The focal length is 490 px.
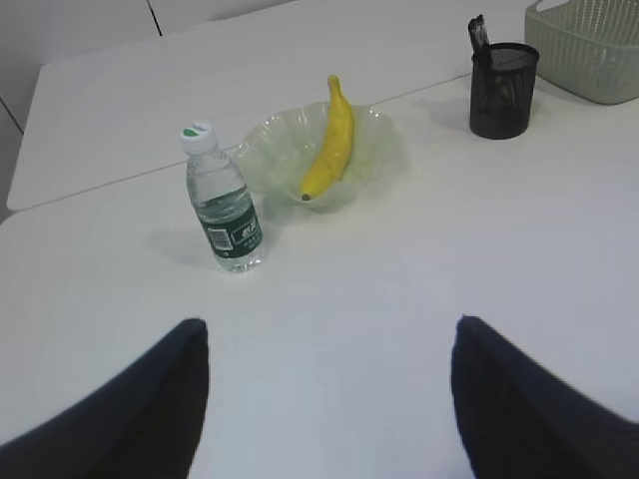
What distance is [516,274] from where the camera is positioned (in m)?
0.499

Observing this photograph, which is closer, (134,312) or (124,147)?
(134,312)

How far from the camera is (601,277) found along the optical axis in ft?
1.584

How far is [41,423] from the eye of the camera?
0.453 m

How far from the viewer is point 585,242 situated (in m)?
0.518

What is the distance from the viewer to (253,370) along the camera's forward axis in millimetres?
459

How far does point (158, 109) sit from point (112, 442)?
2.956 feet

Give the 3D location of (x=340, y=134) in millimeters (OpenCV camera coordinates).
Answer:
(28, -122, 671)

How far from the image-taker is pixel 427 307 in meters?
0.484

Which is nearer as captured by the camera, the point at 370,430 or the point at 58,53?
the point at 370,430

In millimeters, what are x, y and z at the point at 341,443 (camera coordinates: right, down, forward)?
(17, 177, 398)

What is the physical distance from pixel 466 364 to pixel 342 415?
1.096 feet

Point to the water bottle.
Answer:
(224, 198)

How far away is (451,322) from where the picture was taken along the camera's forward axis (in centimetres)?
46.8

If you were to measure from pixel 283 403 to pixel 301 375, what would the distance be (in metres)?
0.030

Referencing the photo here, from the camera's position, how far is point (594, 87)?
69.5 cm

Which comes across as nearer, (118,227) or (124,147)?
(118,227)
